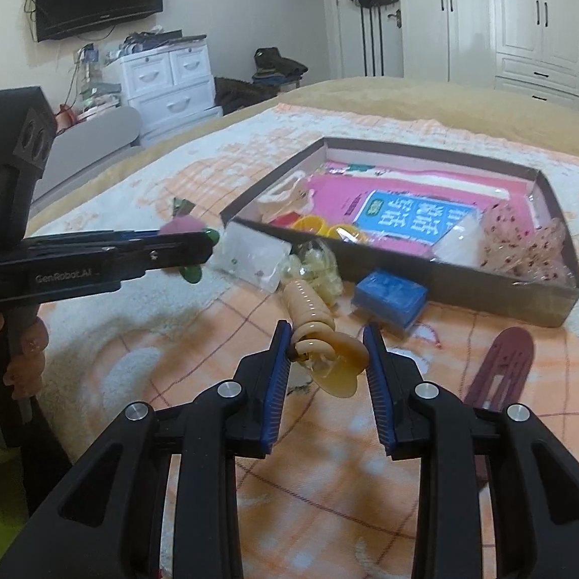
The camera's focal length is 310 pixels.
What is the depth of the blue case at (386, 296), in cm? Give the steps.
True size ≈ 4.5 cm
Edges: (357, 284), (420, 312)
Apparent size = sqrt((420 - 357)^2 + (312 - 284)^2) = 69 px
Depth = focal length * true size / apparent size = 310 * 4.5 / 69 = 20.2 cm
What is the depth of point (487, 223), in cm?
23.6
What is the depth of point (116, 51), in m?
1.08
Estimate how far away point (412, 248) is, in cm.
26.3
